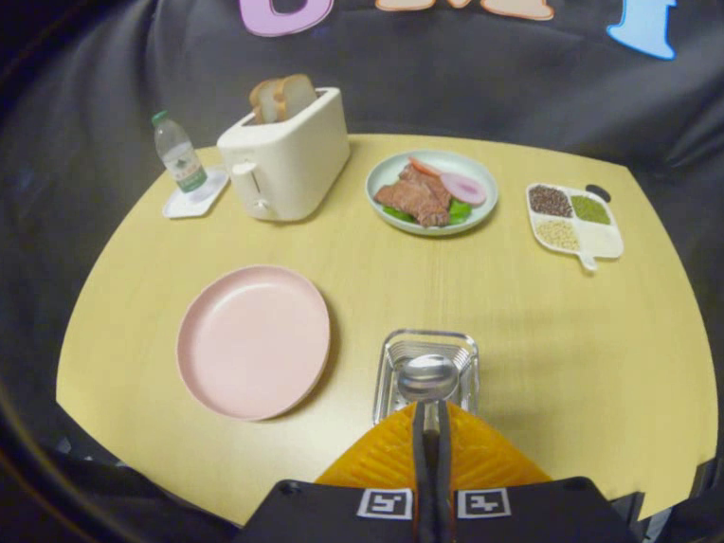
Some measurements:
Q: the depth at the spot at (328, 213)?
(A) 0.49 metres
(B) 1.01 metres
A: A
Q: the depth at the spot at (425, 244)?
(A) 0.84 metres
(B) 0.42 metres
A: B
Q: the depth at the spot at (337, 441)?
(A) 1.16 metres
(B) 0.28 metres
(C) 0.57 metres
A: B
